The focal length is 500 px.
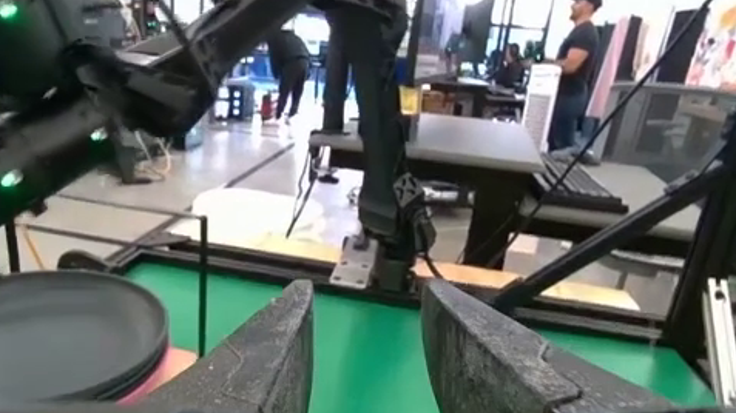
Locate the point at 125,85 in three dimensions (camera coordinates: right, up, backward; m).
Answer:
(-0.155, 0.078, -0.308)

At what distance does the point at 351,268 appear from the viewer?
0.719 metres

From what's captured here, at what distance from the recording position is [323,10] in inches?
18.44

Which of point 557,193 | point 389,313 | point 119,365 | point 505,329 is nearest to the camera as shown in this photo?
point 505,329

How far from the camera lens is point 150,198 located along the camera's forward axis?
3252 millimetres

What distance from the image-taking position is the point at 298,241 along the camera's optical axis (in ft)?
2.692

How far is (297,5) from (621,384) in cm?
41.9

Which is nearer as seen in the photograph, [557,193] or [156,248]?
[156,248]

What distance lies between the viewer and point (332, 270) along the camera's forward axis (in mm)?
729

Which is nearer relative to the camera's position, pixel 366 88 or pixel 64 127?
pixel 64 127

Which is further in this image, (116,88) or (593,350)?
(593,350)

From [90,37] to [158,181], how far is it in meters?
3.638

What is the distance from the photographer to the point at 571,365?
0.069 m

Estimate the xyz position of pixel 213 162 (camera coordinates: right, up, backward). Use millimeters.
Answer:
(-1361, 386, -4298)

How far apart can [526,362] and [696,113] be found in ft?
9.531

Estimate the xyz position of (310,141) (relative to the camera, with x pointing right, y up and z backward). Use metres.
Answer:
(-0.121, 0.135, -1.036)

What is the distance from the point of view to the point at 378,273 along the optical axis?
0.693 meters

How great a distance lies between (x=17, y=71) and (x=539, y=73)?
3.061 meters

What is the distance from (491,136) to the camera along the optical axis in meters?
1.205

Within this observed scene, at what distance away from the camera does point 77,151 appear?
0.964 ft

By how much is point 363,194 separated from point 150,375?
1.161 ft

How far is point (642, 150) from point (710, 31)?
166.7 centimetres

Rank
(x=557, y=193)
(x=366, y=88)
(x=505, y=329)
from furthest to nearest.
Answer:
(x=557, y=193)
(x=366, y=88)
(x=505, y=329)
